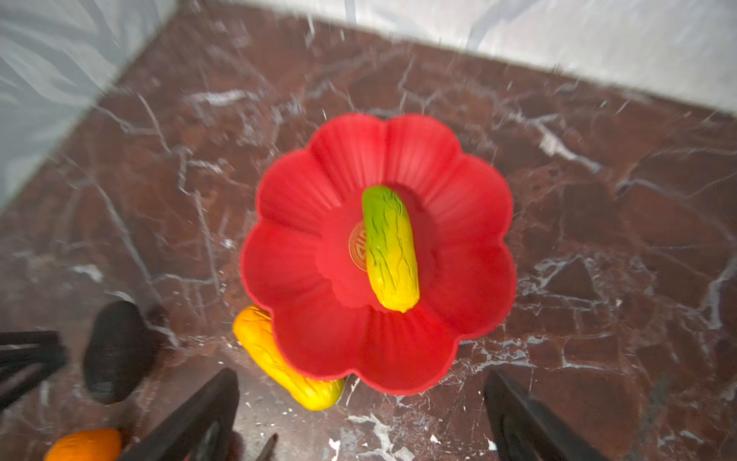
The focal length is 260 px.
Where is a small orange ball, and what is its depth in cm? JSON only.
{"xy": [88, 445], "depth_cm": 23.4}
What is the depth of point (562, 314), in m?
0.244
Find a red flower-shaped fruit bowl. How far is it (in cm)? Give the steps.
Pixel: (339, 335)
Edge pixels: (358, 375), (409, 115)
Size in pixels = √((409 − 358)² + (375 − 115)²) = 265 px
True size ≈ 23.8 cm
Distance = focal length × true size ÷ size in pixels = 260 × 23.8 ÷ 265 = 23.4 cm
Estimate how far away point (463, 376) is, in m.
0.239
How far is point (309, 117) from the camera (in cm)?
36.1
